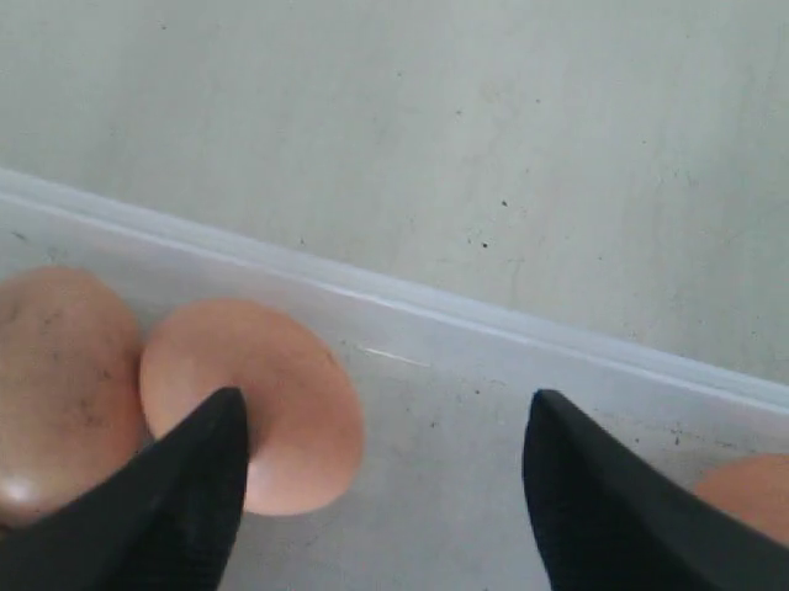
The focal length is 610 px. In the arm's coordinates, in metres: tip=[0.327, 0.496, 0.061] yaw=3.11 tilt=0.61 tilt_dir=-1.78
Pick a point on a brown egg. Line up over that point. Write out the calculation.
Brown egg: pixel (273, 400)
Going straight down, the gripper lands at: (373, 429)
Gap right in the image ≈ -0.023 m
Gap up in the image ≈ 0.006 m
Image right, in the arm's axes = (cos(yaw), sin(yaw)) = (cos(3.11), sin(3.11)) = (-1.000, 0.032)
Image up, in the arm's axes = (-sin(yaw), cos(yaw)) = (-0.032, -1.000)
Move = gap right × image right + gap up × image up = -0.023 × (-1.000, 0.032) + 0.006 × (-0.032, -1.000) = (0.023, -0.007) m
New position = tip + move = (0.327, 0.496) + (0.023, -0.007) = (0.350, 0.489) m
Distance to move = √(0.023² + (-0.007)²) = 0.024 m
Lined up to begin with (within 0.02 m)? 0.024 ≥ 0.02, so no
